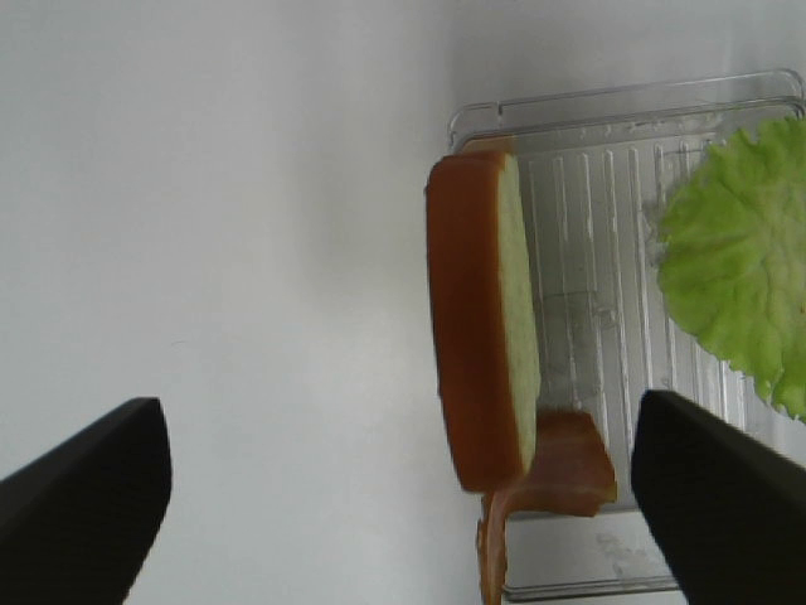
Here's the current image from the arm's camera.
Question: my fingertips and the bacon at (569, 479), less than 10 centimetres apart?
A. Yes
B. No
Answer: B

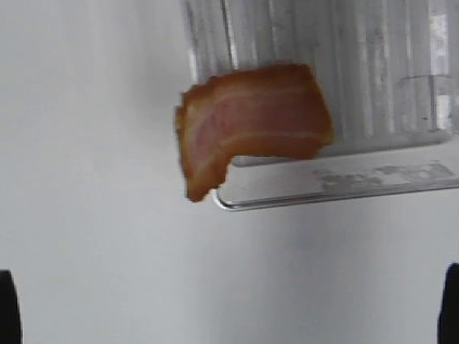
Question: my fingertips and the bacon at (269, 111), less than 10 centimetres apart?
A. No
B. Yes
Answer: A

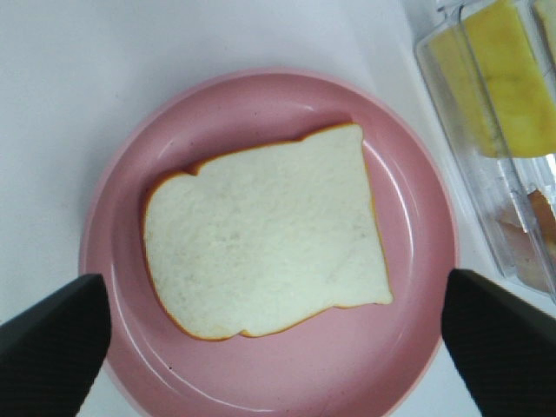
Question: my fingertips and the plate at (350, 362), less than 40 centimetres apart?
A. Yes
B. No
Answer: A

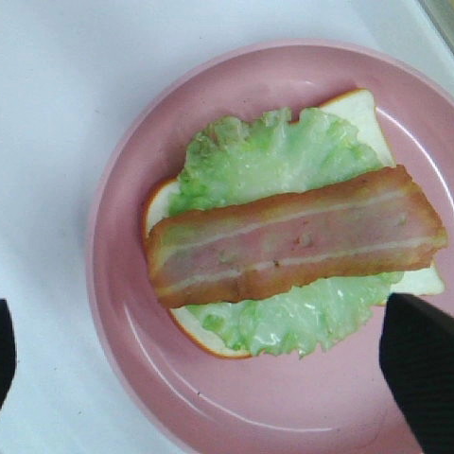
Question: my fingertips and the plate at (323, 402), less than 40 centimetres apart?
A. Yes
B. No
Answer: A

